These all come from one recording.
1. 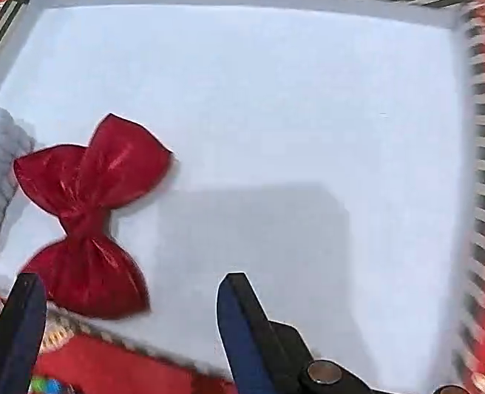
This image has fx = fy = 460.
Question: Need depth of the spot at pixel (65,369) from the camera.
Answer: about 216 millimeters

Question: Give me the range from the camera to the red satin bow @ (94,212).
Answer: about 228 millimeters

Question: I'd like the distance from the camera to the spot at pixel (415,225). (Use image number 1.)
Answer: about 220 millimeters

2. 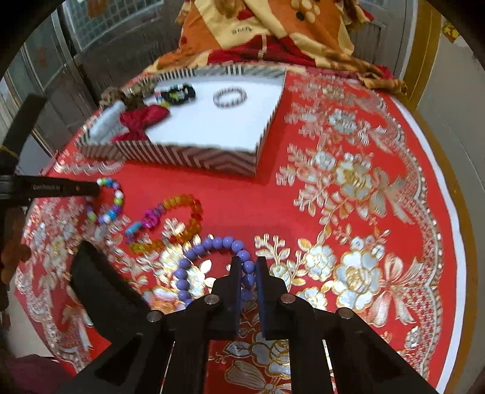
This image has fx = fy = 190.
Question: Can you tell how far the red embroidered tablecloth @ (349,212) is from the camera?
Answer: about 159 millimeters

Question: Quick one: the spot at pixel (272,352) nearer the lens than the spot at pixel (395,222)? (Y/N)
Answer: Y

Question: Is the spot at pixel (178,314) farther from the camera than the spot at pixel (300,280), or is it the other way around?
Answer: the spot at pixel (300,280)

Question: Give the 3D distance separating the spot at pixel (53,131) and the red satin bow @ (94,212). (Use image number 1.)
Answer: about 85 millimeters

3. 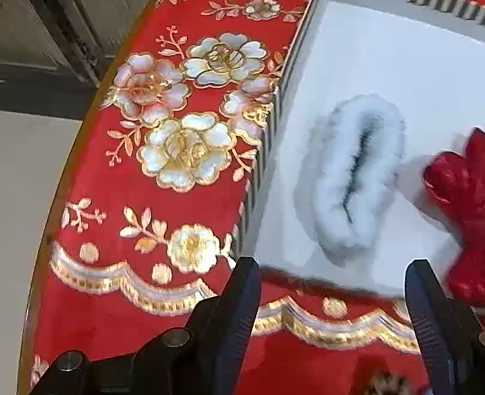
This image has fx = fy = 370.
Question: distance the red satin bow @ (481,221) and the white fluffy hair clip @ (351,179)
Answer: about 84 millimeters

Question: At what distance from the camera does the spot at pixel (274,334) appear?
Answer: about 197 millimeters

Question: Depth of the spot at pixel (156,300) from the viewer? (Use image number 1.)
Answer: about 224 millimeters

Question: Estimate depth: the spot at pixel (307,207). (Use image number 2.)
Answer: about 165 millimeters

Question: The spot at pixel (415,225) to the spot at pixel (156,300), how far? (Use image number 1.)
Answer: about 136 millimeters

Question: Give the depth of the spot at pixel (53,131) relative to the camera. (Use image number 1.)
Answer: about 278 millimeters

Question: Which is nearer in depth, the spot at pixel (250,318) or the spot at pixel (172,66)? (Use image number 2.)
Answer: the spot at pixel (250,318)

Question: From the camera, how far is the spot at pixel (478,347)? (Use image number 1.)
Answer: about 158 millimeters

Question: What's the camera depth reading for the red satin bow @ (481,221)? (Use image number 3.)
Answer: about 178 millimeters

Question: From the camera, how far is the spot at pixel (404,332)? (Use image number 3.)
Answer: about 186 millimeters

